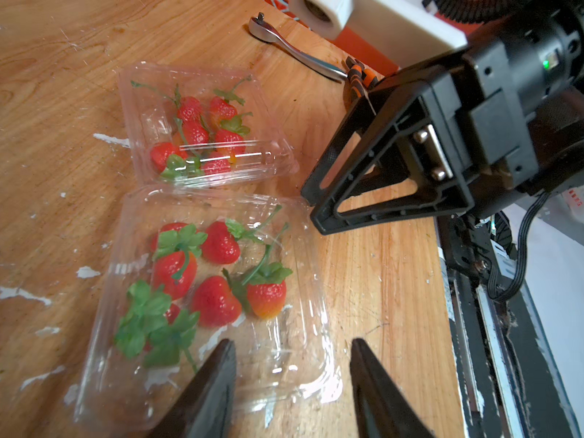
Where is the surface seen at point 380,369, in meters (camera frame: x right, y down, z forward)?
(0.028, 0.044, 0.077)

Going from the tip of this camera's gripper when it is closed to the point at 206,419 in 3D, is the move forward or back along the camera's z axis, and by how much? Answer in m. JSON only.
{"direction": "back", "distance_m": 0.027}

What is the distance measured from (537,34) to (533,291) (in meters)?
0.289

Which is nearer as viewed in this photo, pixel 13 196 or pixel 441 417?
pixel 13 196

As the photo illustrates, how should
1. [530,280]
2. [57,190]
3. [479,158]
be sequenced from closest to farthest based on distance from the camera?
[479,158] < [57,190] < [530,280]

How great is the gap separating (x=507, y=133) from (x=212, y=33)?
311mm

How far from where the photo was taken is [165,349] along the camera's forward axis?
123 mm

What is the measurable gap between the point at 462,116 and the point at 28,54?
28.8cm

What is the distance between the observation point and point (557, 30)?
11.1 cm

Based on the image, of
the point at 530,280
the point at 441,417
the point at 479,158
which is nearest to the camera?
the point at 479,158

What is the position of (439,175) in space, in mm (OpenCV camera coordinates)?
(75, -21, 124)

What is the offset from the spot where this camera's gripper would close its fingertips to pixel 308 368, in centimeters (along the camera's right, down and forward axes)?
(1.0, 3.5, 5.1)

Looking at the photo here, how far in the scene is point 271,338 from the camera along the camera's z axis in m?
0.148

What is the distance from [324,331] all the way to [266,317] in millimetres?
42

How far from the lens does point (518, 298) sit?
0.267 metres

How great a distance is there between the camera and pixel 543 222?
0.398m

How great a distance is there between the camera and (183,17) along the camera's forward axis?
27.8 centimetres

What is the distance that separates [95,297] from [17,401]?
41 millimetres

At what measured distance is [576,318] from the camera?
294 mm

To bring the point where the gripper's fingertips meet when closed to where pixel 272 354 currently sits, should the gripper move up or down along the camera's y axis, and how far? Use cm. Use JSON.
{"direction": "down", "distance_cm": 2.5}

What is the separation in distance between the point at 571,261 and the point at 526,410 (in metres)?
0.291

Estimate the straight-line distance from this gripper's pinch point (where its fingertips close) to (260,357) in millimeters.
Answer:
54

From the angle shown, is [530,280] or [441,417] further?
[530,280]

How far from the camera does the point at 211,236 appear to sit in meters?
0.159

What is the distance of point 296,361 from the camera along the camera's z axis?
14.7cm

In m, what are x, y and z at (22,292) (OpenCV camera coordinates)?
(-0.126, 0.032, 0.116)

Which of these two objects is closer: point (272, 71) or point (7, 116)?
point (7, 116)
